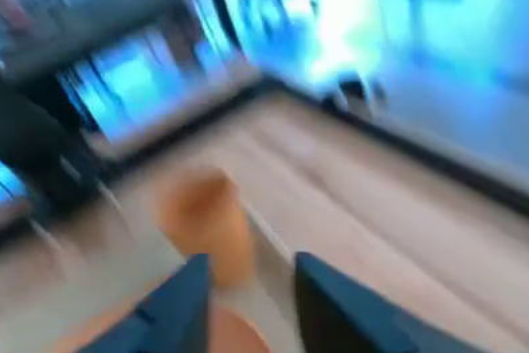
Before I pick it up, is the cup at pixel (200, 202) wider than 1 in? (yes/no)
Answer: Yes.
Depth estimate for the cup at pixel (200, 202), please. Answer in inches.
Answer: 16.9 in.
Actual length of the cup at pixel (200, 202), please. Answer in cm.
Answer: 11.9 cm.
